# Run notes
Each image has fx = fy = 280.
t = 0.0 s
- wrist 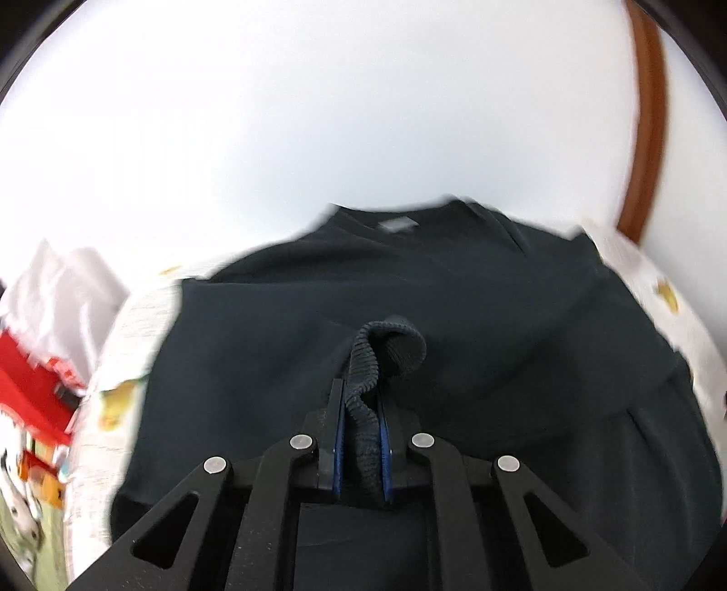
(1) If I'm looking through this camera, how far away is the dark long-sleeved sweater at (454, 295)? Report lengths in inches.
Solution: 9.7
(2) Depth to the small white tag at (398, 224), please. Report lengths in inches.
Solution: 13.6
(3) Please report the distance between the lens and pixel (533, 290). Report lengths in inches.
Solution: 9.4
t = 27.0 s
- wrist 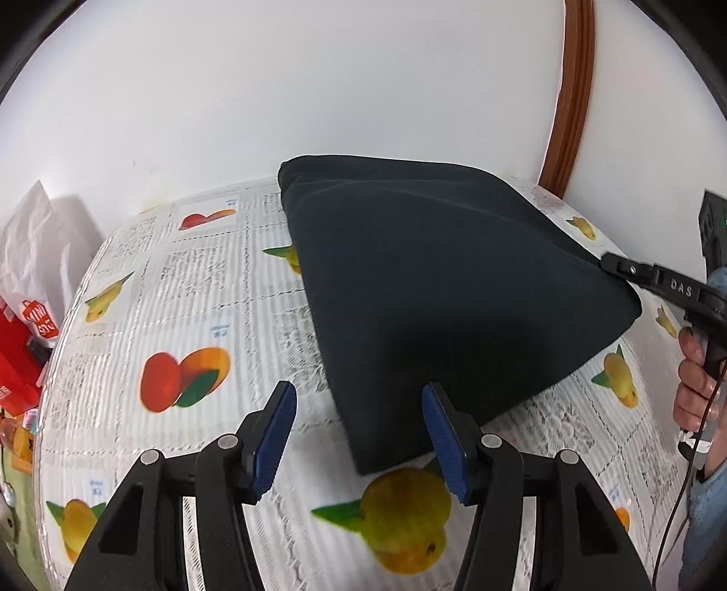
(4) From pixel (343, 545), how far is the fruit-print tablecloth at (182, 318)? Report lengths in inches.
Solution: 8.6
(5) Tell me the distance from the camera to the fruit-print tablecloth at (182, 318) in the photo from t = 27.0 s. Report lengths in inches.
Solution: 8.4
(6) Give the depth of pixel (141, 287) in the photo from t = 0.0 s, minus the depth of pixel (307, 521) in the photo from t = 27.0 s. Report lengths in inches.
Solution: 9.0
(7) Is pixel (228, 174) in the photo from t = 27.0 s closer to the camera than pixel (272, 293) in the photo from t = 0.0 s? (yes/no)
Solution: no
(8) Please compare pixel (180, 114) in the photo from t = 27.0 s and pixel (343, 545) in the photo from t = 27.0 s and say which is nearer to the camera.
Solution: pixel (343, 545) in the photo from t = 27.0 s
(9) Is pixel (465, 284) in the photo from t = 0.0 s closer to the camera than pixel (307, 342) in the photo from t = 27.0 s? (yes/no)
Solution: no
